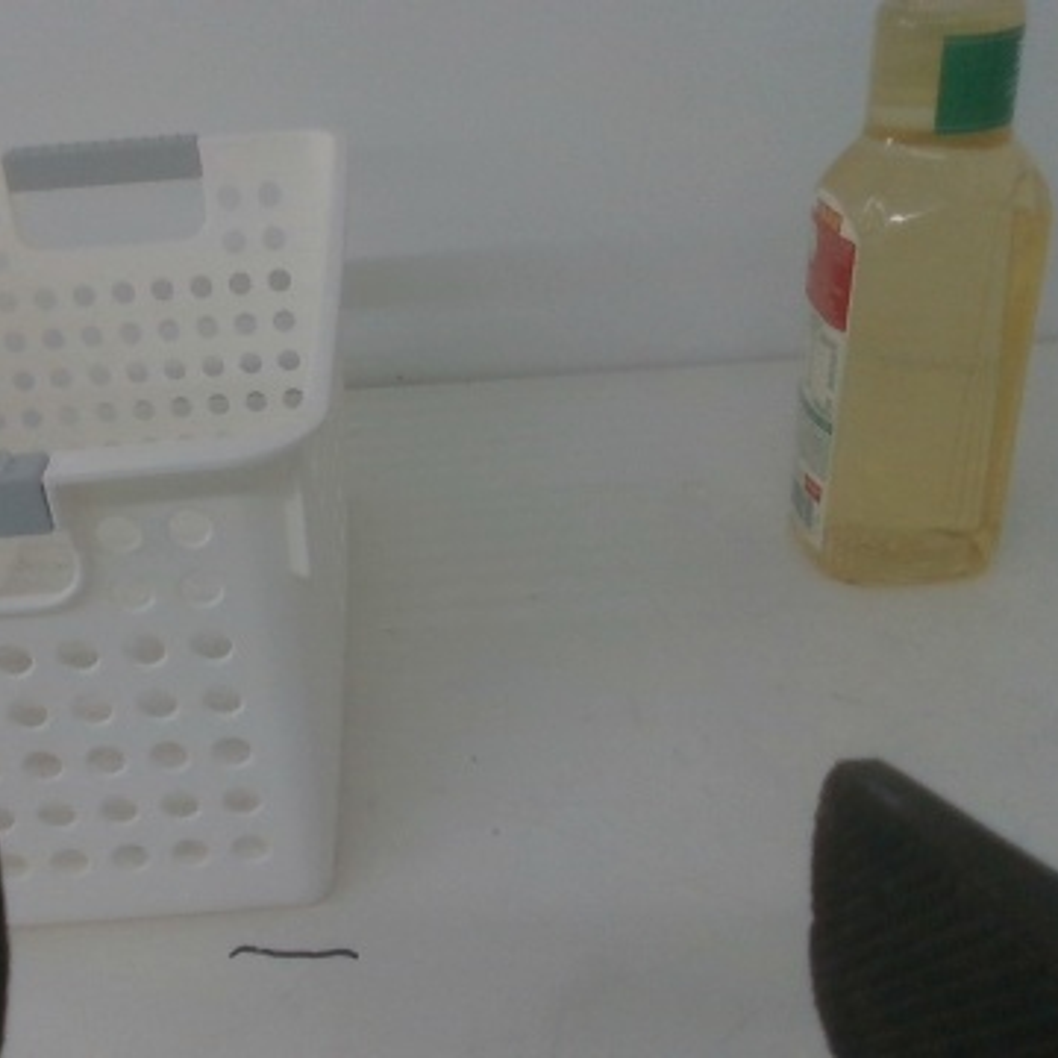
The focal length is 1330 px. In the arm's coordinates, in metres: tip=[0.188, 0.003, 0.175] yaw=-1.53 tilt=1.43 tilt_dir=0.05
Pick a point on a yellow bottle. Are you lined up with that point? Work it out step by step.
Yellow bottle: at (933, 216)
Spot straight below the gripper: below the image
Offset right in the image ≈ 0.152 m
Offset up in the image ≈ 0.275 m
Image right, in the arm's axes = (cos(yaw), sin(yaw)) = (cos(-1.53), sin(-1.53)) = (0.041, -0.999)
Image up, in the arm's axes = (-sin(yaw), cos(yaw)) = (0.999, 0.041)
Move = offset right × image right + offset up × image up = 0.152 × (0.041, -0.999) + 0.275 × (0.999, 0.041) = (0.281, -0.141) m
Goal = tip + move = (0.188, 0.003) + (0.281, -0.141) = (0.469, -0.138) m
Distance to move = √(0.281² + (-0.141)²) = 0.314 m
Lined up (within 0.02 m)? 0.314 ≥ 0.02, so no
